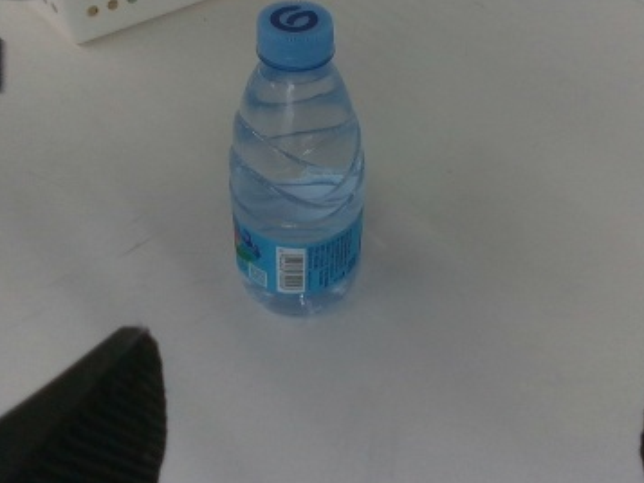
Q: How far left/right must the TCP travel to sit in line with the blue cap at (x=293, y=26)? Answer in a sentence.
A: Relative to the jaws, the side-to-side position of the blue cap at (x=293, y=26) is 1.5 in left.
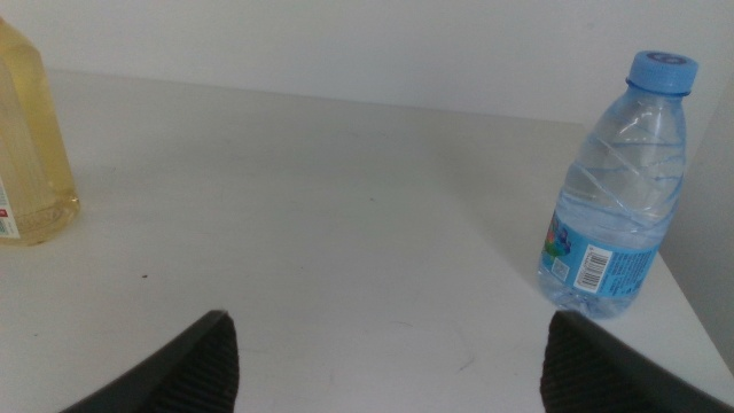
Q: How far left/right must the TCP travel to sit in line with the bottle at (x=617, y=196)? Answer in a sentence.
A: Relative to the jaws, the side-to-side position of the bottle at (x=617, y=196) is 5.3 in right.
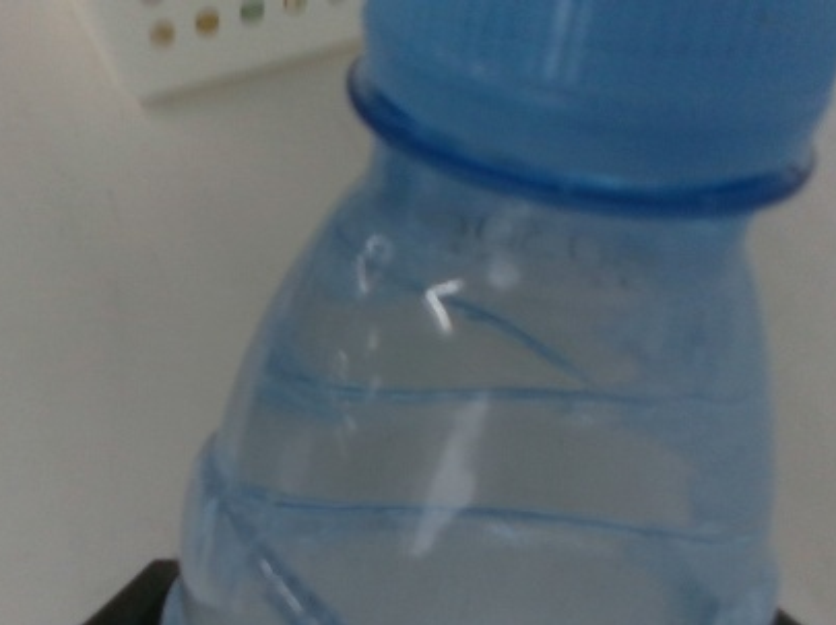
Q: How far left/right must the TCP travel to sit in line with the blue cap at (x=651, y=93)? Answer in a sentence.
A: Relative to the jaws, the side-to-side position of the blue cap at (x=651, y=93) is 3.4 in right.
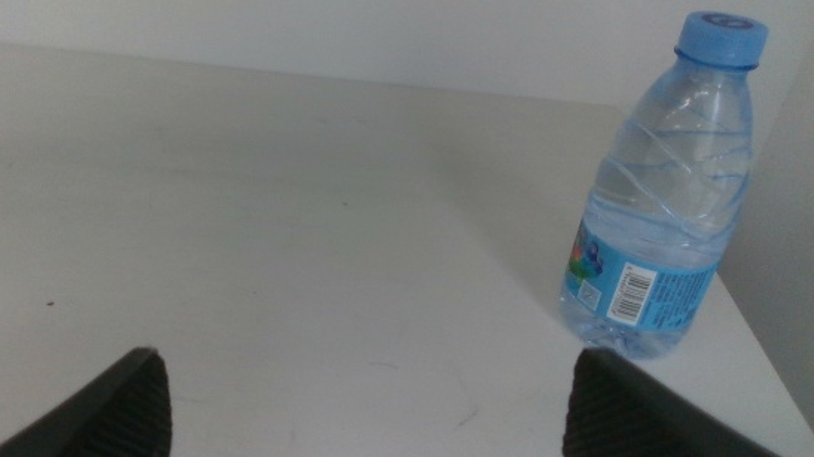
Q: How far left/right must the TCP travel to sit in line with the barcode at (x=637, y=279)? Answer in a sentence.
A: Relative to the jaws, the side-to-side position of the barcode at (x=637, y=279) is 5.2 in right.
